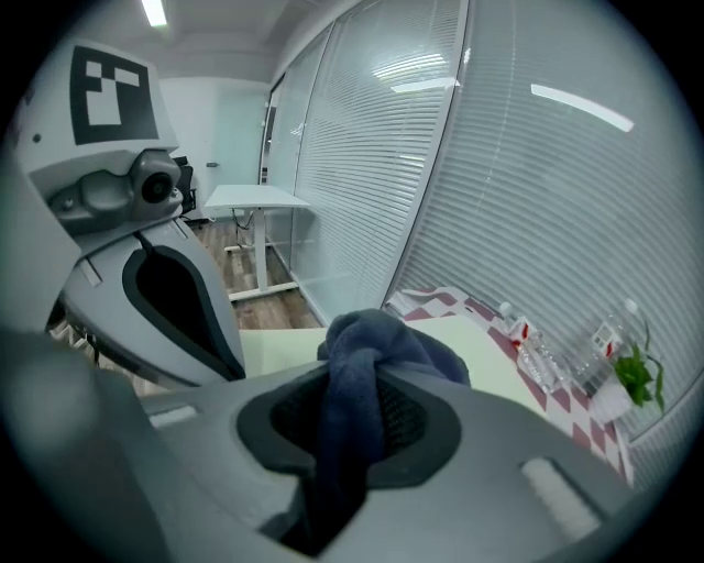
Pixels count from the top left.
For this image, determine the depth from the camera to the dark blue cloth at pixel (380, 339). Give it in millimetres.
106 millimetres
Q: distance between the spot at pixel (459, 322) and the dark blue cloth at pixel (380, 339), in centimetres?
14.5 centimetres
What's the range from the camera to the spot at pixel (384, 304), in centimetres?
69.1 centimetres
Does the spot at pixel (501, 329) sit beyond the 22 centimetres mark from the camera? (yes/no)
Yes
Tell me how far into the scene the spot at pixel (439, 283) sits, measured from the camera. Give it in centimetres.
49.7 centimetres
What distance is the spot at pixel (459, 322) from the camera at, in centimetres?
18.9 centimetres
